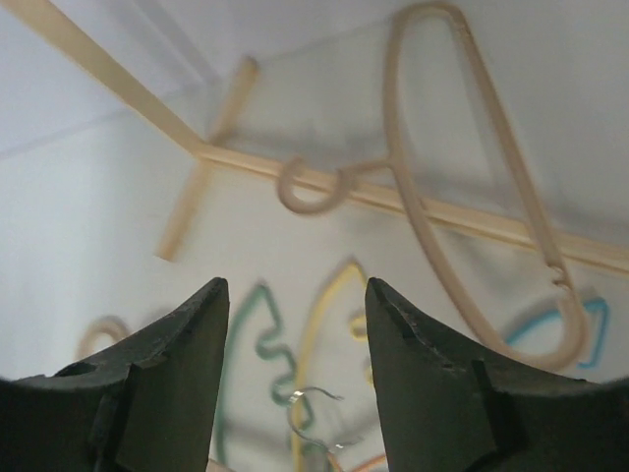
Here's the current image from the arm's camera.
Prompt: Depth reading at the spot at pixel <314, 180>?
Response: 477 mm

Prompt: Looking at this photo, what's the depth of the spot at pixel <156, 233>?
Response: 530 mm

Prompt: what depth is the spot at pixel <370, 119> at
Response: 480 mm

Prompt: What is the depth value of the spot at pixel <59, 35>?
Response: 318 mm

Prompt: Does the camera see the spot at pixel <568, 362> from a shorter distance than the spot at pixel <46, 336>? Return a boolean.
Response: true

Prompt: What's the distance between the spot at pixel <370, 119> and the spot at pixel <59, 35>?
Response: 307 mm

